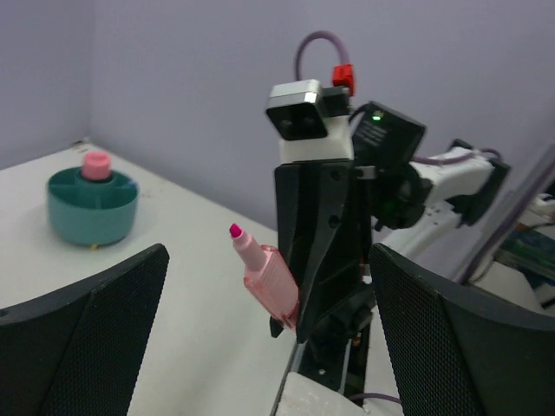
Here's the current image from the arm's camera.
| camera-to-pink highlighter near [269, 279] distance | 0.188 m |
